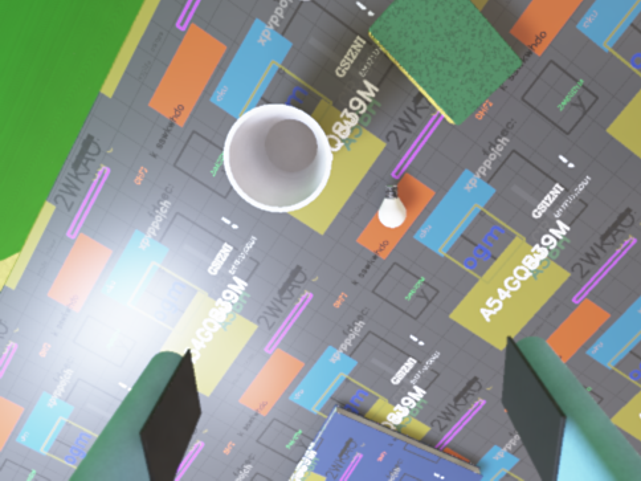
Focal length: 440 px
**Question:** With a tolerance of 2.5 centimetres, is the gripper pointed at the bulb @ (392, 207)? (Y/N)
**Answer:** N

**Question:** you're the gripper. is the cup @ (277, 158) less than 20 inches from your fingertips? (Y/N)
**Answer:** Y

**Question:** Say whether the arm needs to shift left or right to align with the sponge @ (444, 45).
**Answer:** right

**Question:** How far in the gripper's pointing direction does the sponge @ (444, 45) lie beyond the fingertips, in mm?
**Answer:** 269 millimetres

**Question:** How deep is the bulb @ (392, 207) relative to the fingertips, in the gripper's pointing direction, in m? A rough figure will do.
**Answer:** 0.27 metres

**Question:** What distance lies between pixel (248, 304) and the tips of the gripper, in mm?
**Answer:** 334 millimetres

